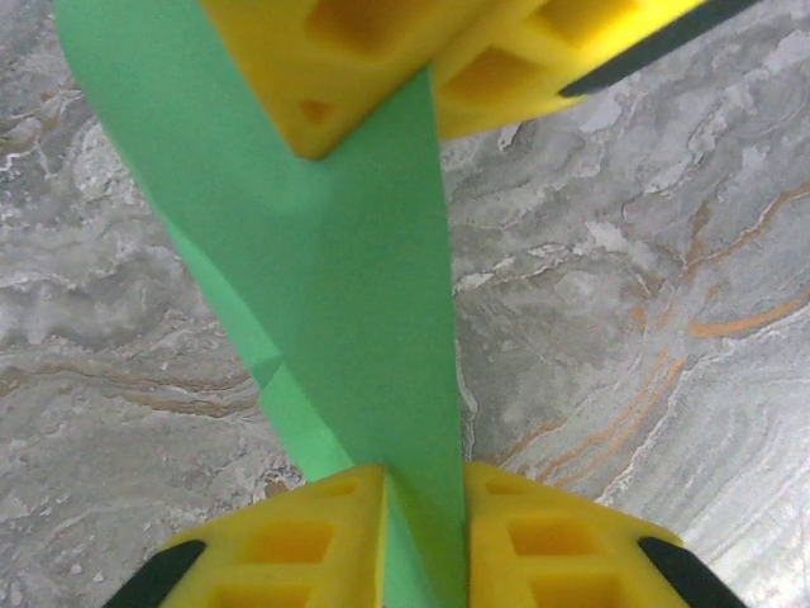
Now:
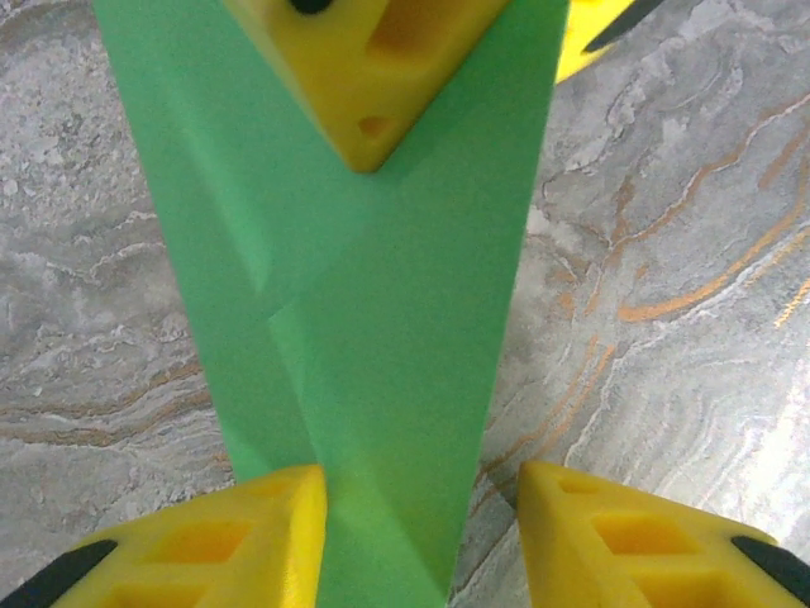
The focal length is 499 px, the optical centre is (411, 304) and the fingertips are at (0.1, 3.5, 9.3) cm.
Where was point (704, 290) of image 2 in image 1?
[775, 312]
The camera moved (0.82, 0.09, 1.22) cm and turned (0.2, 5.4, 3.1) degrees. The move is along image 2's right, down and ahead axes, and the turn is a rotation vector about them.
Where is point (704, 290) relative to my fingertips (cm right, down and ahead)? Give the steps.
In image 1: (775, 312)
Lens distortion: small
Corrected for the turn = (775, 312) rotated by (-0.2, -5.4, -3.1) degrees = (707, 296)
Parallax in y = 296 − 290 = 6 px, too small to triangulate
Depth ≈ 9.8 cm
Right of the camera = (x − centre x) × depth ÷ focal length = (704 − 411) × 9.8 ÷ 499 = 5.8 cm
Down from the camera = (y − centre y) × depth ÷ focal length = (290 − 304) × 9.8 ÷ 499 = -0.3 cm
From the fingertips = (right, down, depth) − fingertips = (5.8, -0.3, 9.8) − (0.1, 3.5, 9.3) = (5.7, -3.8, 0.5) cm
If I closed now, would that point be between the fingertips? no
